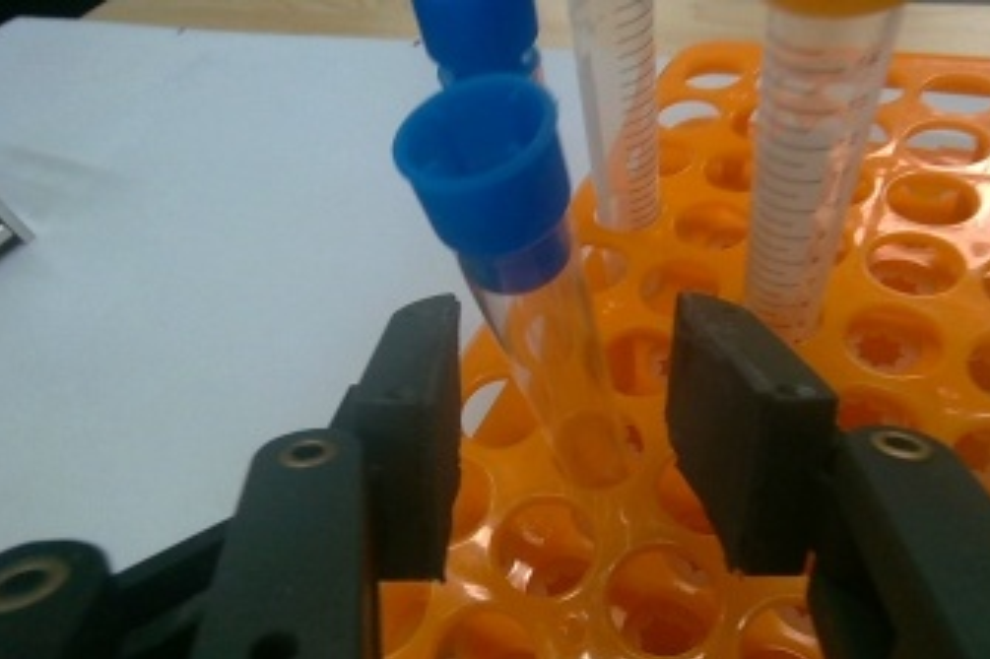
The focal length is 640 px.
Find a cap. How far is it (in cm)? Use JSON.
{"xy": [480, 155], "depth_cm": 6.7}
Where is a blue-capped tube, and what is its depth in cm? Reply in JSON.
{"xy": [480, 33], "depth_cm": 8.0}
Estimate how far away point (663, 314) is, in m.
0.145
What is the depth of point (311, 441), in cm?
7.5
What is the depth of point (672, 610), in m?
0.108
